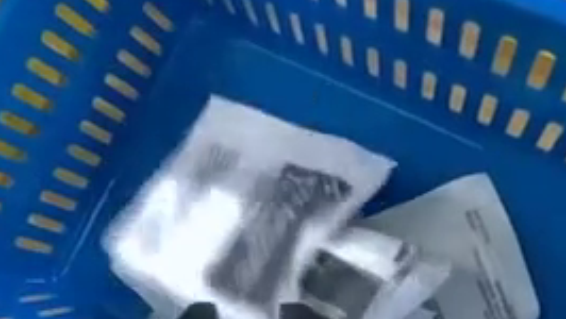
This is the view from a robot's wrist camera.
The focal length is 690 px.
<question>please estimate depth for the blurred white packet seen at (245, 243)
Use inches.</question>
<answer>6.2 inches</answer>
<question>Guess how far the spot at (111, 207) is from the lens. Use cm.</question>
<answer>18.7 centimetres</answer>
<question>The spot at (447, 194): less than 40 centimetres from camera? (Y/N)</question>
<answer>Y</answer>
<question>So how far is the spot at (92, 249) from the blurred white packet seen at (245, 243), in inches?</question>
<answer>2.1 inches</answer>
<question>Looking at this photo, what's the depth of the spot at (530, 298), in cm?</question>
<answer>15.7 centimetres</answer>
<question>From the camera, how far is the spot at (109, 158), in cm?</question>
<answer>18.6 centimetres</answer>
